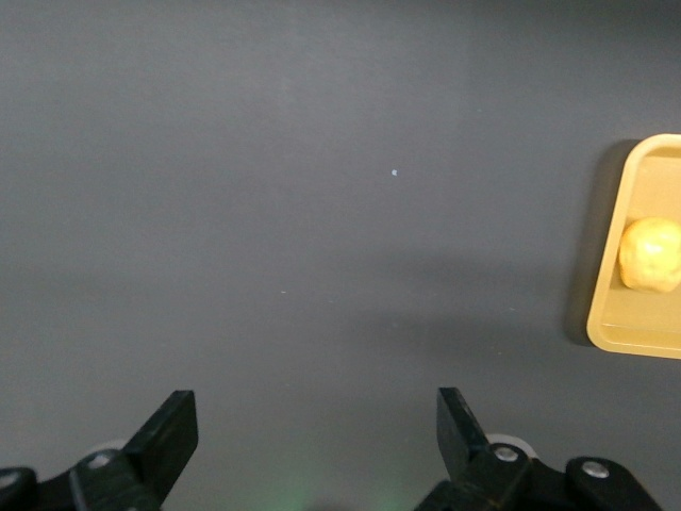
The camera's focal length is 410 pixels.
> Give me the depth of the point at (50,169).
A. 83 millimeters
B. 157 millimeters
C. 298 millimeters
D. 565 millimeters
D
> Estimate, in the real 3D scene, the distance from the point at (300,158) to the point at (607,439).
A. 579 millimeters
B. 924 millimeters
A
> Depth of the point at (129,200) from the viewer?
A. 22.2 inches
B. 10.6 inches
A
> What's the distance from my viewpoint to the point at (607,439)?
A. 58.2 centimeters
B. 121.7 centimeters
A
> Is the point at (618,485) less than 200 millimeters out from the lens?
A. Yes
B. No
A
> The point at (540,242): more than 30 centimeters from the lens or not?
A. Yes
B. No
A
